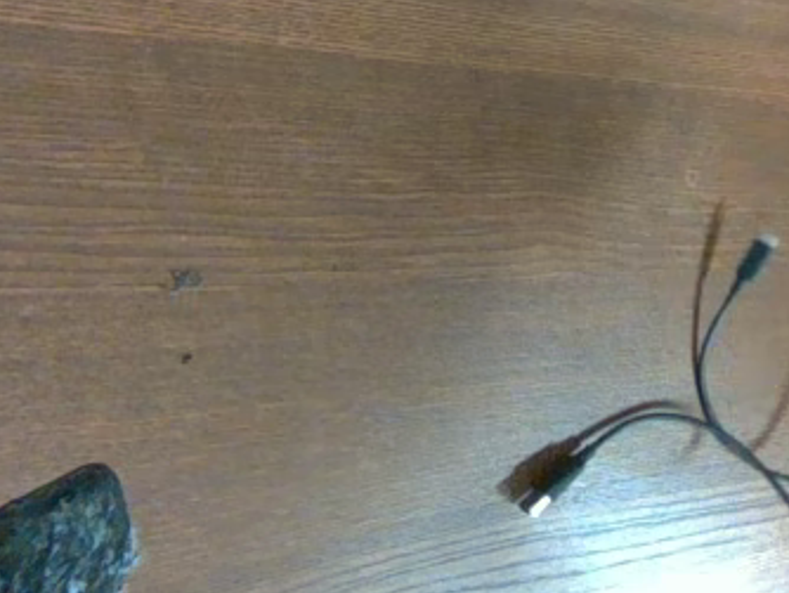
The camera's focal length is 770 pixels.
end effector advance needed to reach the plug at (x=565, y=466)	0.248 m
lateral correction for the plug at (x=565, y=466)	right
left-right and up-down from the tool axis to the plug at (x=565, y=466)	right by 0.029 m, down by 0.217 m
